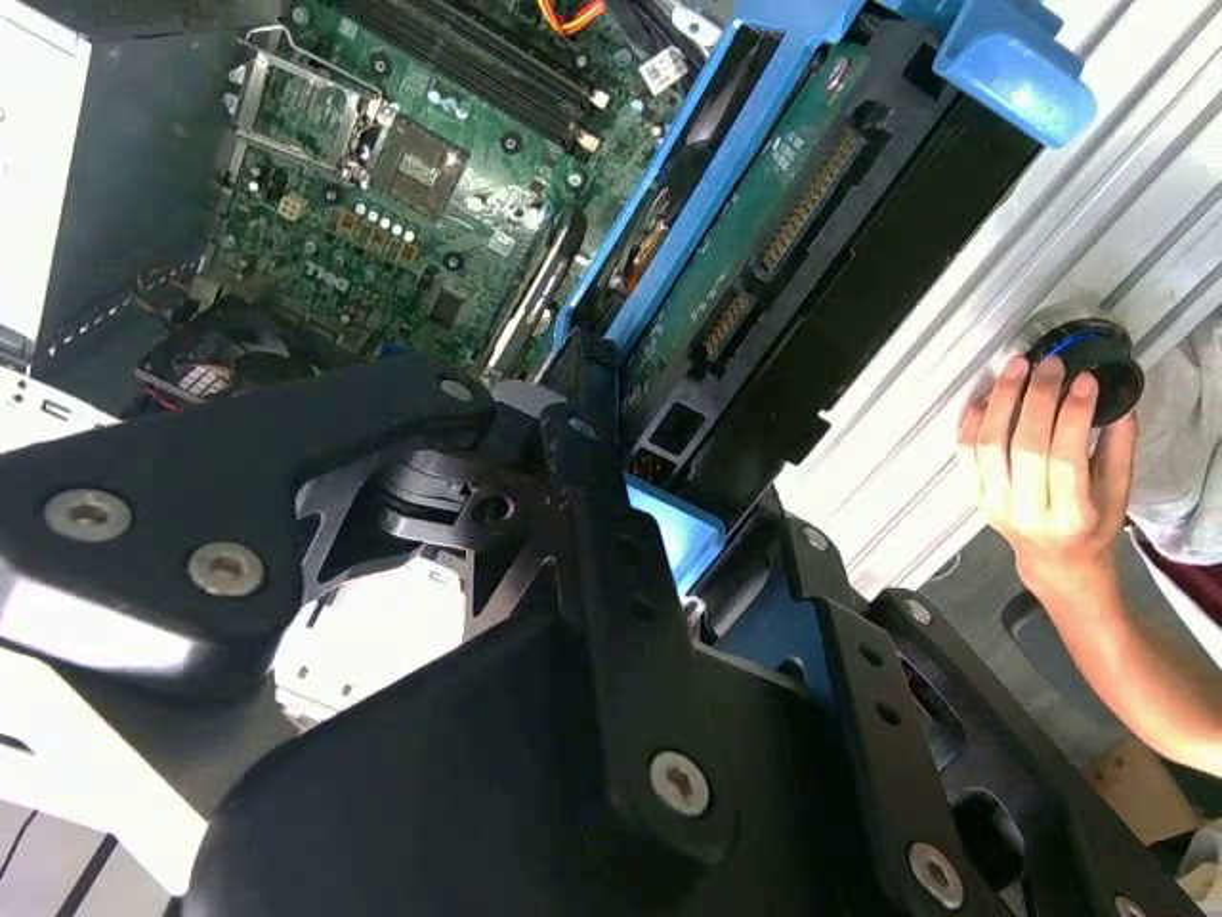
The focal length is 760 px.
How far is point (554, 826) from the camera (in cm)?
6.3
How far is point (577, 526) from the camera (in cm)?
9.0
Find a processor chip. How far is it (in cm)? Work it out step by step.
Position in the image: (417, 170)
Opposite edges: (384, 150), (453, 186)
Size in the image = √((453 - 384)² + (186 - 150)²) = 78 px
Actual size ≈ 4.0 cm
Depth = focal length × actual size / size in the image = 760 × 4.0 / 78 = 39.0 cm
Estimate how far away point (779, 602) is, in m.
0.12
